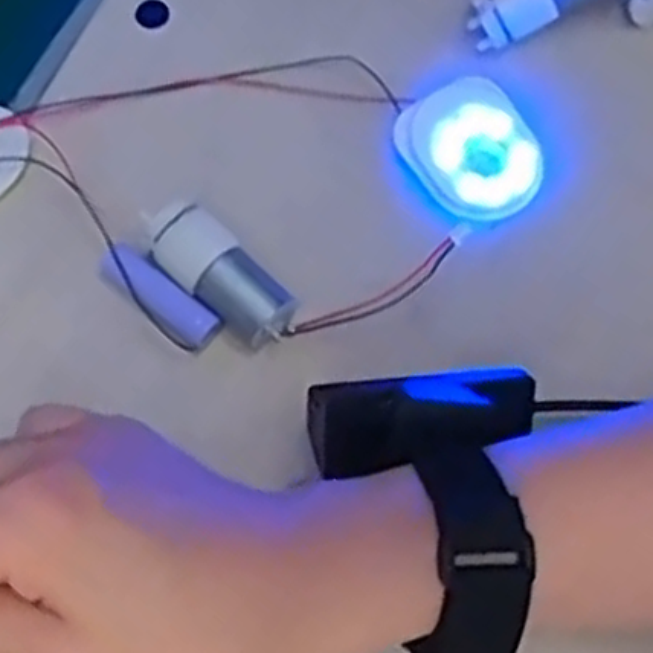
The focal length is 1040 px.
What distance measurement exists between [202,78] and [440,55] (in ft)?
0.315

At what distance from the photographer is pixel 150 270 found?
38.2cm

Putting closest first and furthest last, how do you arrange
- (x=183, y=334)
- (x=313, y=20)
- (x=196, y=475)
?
(x=196, y=475), (x=183, y=334), (x=313, y=20)

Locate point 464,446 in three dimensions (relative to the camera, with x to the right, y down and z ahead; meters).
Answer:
(0.040, 0.035, 0.308)

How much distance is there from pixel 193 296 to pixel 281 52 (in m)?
0.110

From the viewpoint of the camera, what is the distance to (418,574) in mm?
267

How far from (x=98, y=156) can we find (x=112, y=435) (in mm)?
146

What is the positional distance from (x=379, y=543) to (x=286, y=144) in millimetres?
188

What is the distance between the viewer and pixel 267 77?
413 millimetres

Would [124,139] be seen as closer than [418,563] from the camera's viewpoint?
No

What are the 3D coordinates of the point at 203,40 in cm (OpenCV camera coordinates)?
(-5.0, -11.6, 42.1)

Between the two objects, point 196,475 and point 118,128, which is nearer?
point 196,475

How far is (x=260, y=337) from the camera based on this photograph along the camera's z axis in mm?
375

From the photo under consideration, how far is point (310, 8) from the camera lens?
424 mm

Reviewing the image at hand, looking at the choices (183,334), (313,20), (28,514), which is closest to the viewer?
(28,514)

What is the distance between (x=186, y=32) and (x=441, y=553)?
25.1 cm

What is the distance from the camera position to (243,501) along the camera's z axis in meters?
0.288

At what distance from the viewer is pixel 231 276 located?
1.236 ft

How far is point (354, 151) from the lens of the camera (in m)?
0.407

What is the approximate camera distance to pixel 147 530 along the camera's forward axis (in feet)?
0.840

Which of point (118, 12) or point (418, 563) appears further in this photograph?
point (118, 12)

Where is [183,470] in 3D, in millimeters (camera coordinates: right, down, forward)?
(-40, 40, 293)

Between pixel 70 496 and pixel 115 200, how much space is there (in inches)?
6.63
